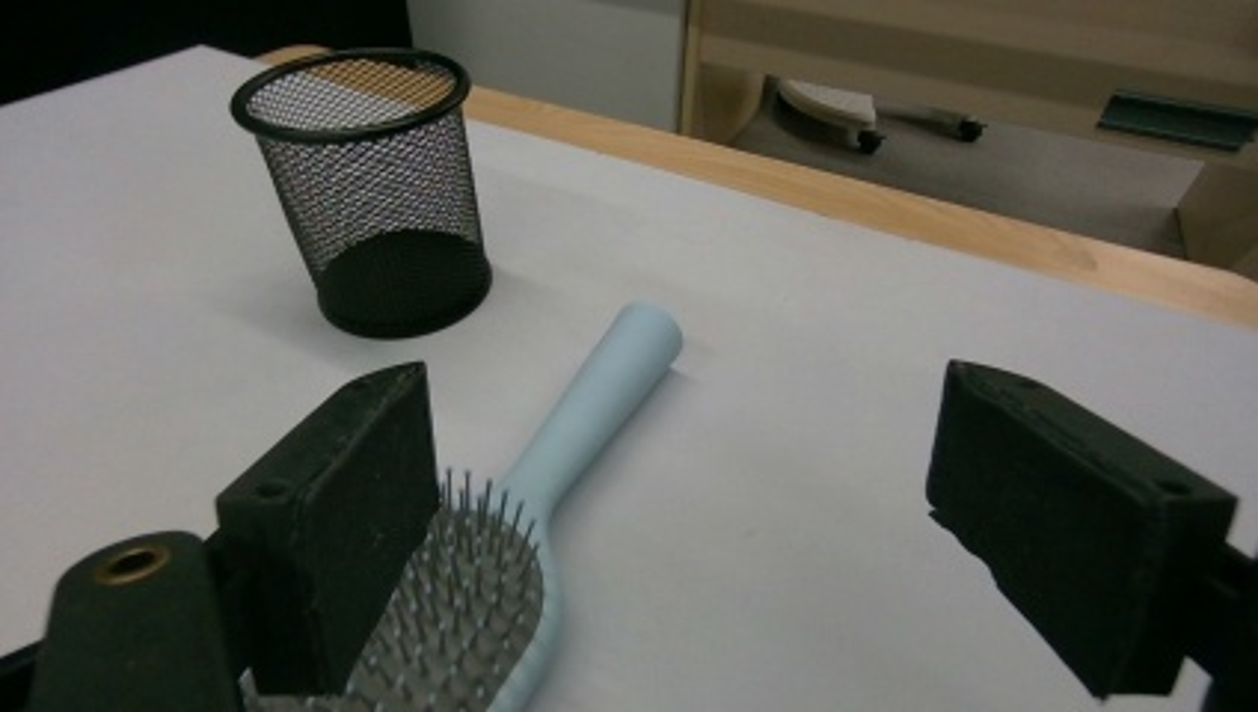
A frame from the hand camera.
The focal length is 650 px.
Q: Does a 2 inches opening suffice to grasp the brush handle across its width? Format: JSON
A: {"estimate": true}
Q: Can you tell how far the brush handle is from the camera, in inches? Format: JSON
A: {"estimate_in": 10.2}
